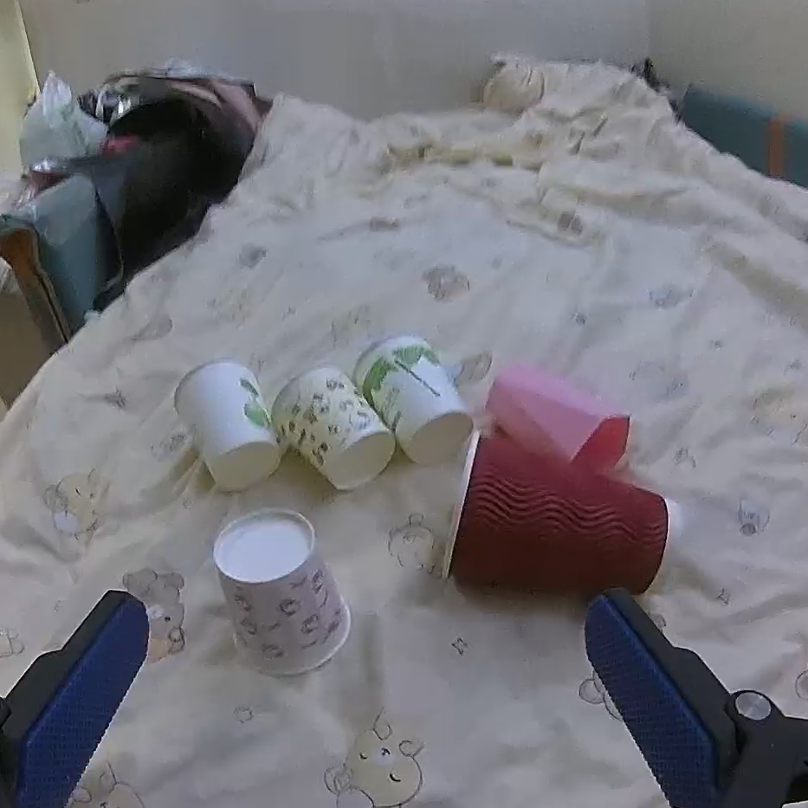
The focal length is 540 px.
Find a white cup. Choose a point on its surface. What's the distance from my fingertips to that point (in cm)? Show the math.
Where the fingertips would meet: pixel (369, 590), depth ≈ 12.9 cm
White cup: pixel (288, 608), depth ≈ 25.4 cm
Forward = object depth - fingertip depth = 25.4 - 12.9 = 12.5 cm
Right of the fingertips ≈ -3.9 cm
Down from the fingertips ≈ 4.5 cm
Straight-line distance = √(forward² + right² + down²) = √(12.5² + (-3.9)² + 4.5²) = 13.8 cm
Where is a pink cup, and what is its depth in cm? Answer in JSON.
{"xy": [543, 412], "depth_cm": 35.0}
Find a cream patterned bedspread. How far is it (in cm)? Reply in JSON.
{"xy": [803, 358], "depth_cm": 39.6}
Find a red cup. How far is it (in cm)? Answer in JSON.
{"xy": [539, 522], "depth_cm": 26.6}
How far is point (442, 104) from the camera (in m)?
1.430
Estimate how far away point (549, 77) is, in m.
1.112
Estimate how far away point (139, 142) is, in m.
0.934
